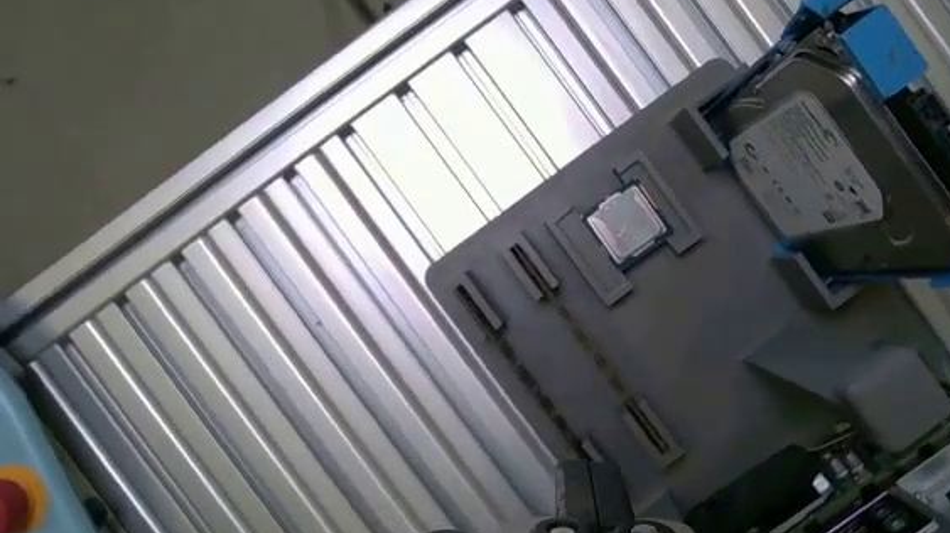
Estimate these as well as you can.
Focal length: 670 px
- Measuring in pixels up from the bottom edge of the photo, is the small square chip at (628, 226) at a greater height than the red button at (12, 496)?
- Yes.
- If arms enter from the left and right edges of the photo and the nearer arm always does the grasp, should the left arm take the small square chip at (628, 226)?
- No.
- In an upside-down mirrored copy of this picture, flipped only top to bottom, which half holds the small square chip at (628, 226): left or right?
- Right.
